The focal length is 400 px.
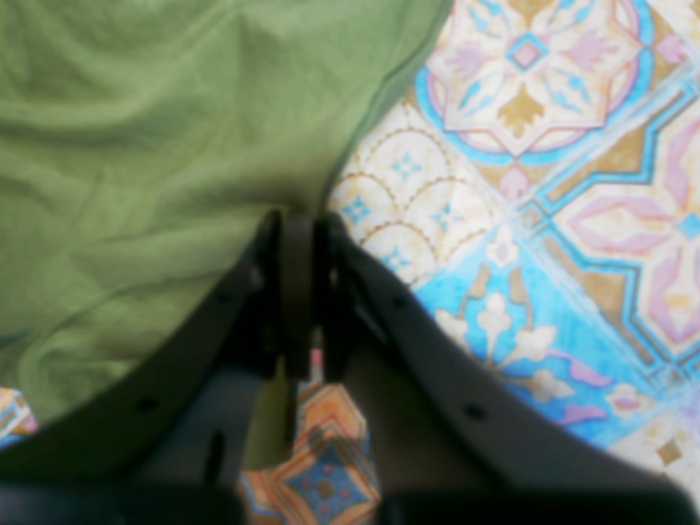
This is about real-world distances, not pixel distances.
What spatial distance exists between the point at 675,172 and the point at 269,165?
0.154 m

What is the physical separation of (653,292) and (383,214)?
106mm

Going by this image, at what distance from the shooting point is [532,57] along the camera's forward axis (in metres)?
0.171

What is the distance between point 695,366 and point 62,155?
28.1cm

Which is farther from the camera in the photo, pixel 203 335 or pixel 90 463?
pixel 203 335

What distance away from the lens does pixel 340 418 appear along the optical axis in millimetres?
184

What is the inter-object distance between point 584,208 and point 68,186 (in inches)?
8.99

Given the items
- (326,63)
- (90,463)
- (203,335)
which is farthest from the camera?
(326,63)

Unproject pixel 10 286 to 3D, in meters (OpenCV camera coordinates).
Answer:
(-0.173, 0.012, 0.185)

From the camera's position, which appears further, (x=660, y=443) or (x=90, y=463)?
(x=660, y=443)

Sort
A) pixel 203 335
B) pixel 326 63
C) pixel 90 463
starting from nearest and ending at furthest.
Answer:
1. pixel 90 463
2. pixel 203 335
3. pixel 326 63

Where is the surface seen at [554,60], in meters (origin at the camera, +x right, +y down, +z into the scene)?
(0.081, -0.081, 0.169)

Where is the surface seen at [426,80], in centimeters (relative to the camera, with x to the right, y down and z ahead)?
(3.3, -7.9, 17.8)

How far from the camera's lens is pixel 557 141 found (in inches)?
6.66

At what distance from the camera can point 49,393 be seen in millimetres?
178

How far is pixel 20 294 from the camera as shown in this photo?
0.602 feet

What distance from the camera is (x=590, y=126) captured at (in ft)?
0.548

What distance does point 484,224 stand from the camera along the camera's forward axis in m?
0.174

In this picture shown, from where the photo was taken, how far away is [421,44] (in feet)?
0.569

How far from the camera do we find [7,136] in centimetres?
18.3

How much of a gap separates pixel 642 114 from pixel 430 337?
148 millimetres

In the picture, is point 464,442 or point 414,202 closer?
point 464,442

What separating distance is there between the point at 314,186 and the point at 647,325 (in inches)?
5.41
